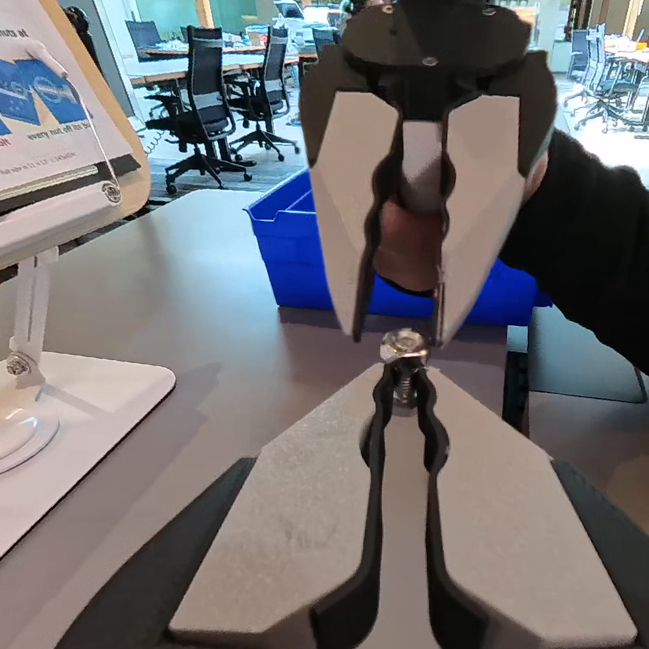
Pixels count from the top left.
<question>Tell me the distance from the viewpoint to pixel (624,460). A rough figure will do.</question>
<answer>Pixel (624,460) appears at a camera distance of 0.28m.</answer>
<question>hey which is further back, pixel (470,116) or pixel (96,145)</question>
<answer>As for pixel (470,116) and pixel (96,145), the farther away is pixel (96,145).</answer>
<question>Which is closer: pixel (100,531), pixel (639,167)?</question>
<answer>Between pixel (100,531) and pixel (639,167), the one that comes first in depth is pixel (100,531).</answer>
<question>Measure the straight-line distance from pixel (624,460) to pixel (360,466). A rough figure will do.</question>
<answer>As the crow flies, pixel (624,460) to pixel (360,466) is 0.29m.</answer>
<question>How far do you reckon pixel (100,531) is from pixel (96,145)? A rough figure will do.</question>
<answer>Straight-line distance, pixel (100,531) to pixel (96,145): 0.25m.</answer>
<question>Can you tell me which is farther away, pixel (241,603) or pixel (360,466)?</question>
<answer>Depth comparison of pixel (241,603) and pixel (360,466): the farther is pixel (360,466).</answer>
